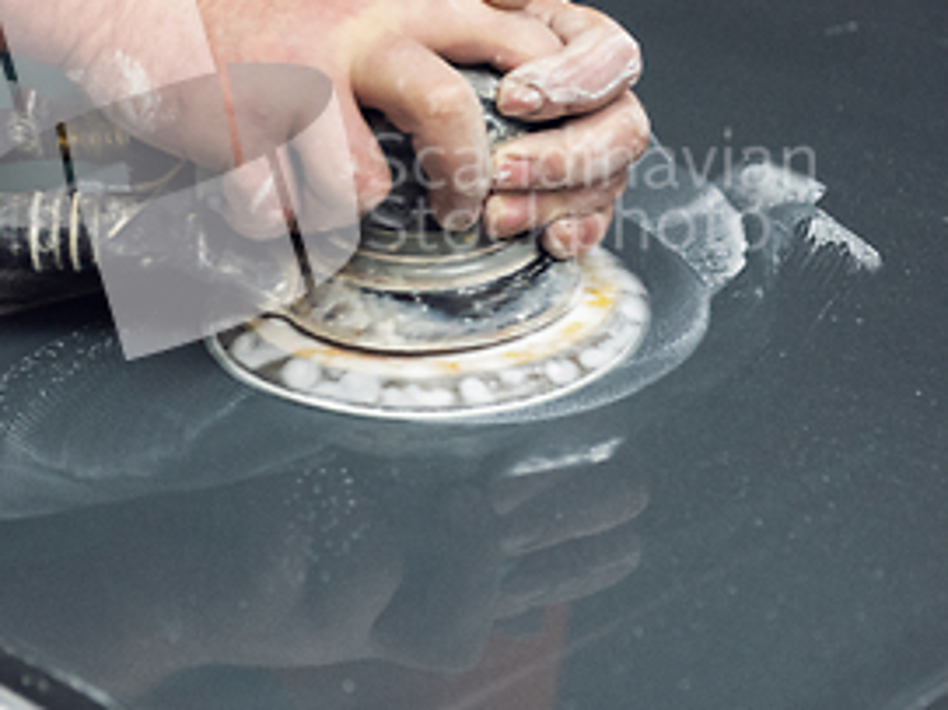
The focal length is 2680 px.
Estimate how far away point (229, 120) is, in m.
0.90
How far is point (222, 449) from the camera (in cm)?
87.4
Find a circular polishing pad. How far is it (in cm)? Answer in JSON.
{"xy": [456, 372], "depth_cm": 91.6}
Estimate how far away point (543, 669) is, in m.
0.78
